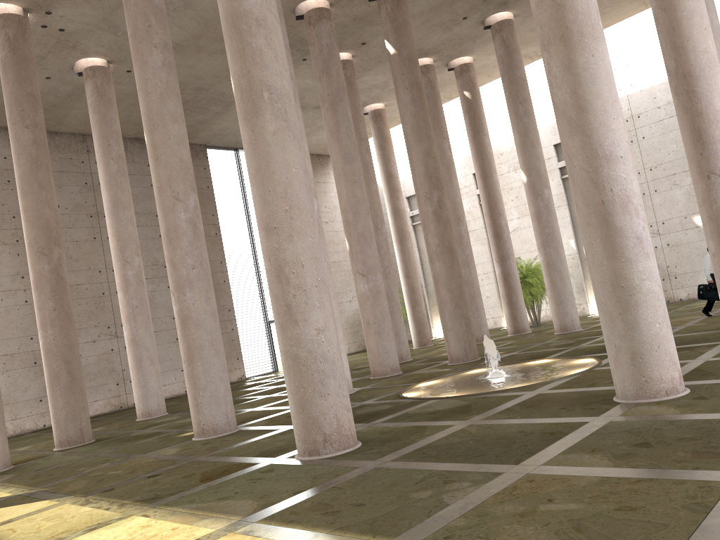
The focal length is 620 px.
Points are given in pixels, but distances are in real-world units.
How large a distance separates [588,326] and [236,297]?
14859mm

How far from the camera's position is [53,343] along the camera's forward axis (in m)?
14.2

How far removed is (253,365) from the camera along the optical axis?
2758 cm

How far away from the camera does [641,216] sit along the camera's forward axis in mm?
7673

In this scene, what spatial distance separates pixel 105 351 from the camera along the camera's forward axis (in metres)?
22.8

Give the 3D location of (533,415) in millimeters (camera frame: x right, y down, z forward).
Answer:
(2211, 1852, 7954)

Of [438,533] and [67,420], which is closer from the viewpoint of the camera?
[438,533]

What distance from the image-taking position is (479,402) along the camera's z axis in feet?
31.7

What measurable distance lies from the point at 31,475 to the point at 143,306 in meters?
7.31

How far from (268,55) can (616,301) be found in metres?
5.46

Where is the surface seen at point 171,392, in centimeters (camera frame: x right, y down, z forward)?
(-736, 478, 2429)

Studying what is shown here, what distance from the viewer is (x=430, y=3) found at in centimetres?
1872

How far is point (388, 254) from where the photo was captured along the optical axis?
67.6 feet

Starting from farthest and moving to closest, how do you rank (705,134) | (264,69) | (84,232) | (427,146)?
(84,232) → (427,146) → (705,134) → (264,69)

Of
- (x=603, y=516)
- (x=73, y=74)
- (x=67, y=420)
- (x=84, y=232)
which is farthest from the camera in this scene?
(x=84, y=232)

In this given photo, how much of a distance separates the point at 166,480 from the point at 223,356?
12.3ft

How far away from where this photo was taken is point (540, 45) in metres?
8.24

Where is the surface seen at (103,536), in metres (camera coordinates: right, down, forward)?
(-2.50, 2.60, 6.09)

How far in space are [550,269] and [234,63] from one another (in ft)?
45.9

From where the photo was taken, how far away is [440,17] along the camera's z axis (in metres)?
19.7

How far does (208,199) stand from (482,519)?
24.4 metres

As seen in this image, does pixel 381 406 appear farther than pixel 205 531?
Yes
